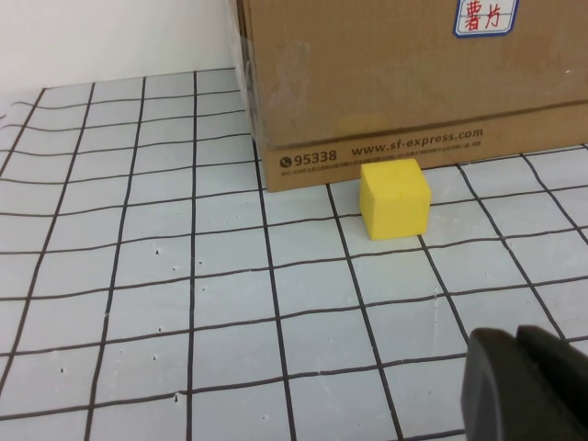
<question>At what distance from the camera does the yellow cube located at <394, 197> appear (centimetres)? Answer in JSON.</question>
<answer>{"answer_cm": 34.7}</answer>
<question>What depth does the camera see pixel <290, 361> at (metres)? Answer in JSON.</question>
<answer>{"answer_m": 0.302}</answer>
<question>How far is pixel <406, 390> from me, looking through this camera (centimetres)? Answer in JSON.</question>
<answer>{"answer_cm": 28.5}</answer>
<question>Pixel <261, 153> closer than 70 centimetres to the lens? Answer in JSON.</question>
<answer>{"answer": true}</answer>
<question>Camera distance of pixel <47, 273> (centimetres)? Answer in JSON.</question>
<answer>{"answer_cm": 36.8}</answer>
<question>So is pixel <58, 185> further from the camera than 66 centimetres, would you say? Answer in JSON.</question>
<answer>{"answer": false}</answer>
